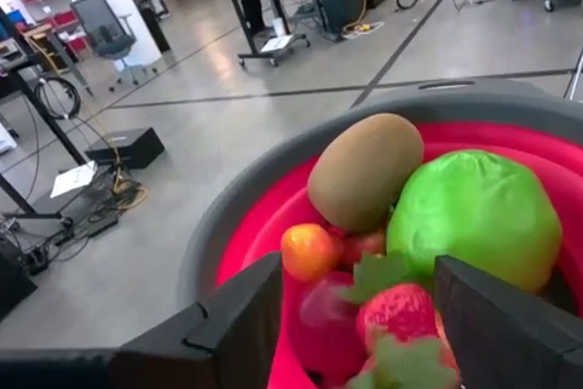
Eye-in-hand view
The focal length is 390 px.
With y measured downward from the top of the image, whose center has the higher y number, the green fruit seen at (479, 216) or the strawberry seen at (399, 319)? the strawberry
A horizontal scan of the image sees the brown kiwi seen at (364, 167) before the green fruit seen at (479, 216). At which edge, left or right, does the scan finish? right
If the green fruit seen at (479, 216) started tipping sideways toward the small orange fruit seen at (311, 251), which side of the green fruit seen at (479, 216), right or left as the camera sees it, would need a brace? left
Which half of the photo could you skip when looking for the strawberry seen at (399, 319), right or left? left
